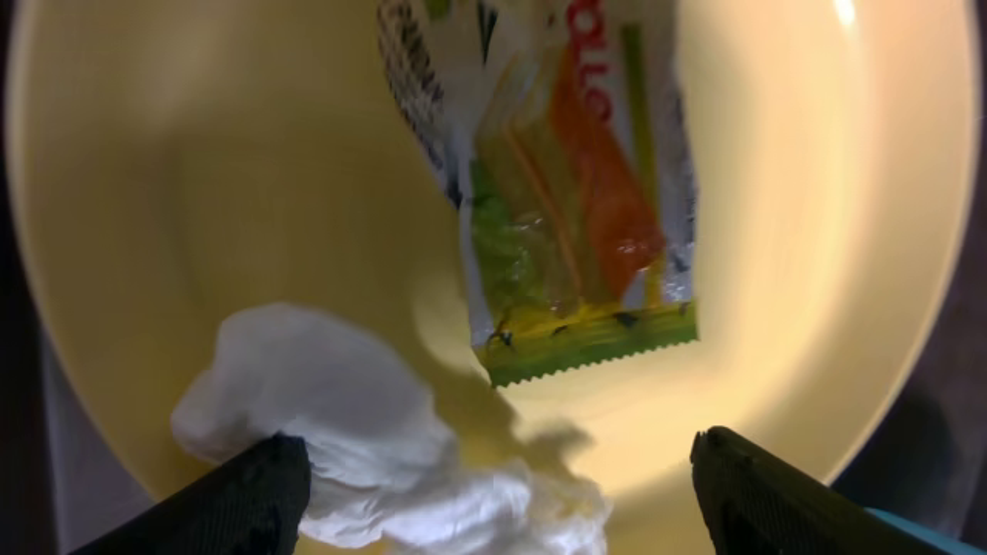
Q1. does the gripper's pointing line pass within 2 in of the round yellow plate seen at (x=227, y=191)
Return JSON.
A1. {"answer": false}

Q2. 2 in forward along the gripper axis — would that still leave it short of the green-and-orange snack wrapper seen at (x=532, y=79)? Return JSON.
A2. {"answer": false}

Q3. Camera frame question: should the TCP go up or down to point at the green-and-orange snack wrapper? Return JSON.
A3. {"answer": "up"}

